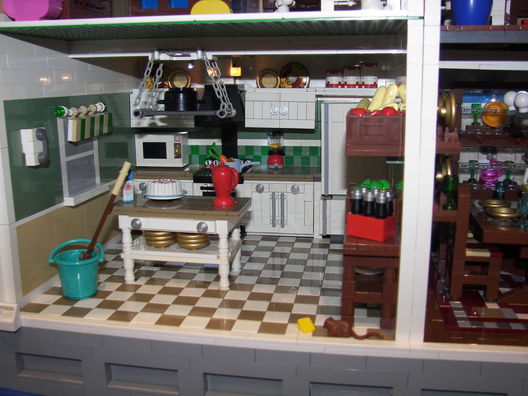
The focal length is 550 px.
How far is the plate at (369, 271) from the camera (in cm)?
34.1
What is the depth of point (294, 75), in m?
0.523
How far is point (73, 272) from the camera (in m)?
0.353
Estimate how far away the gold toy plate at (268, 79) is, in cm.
53.0
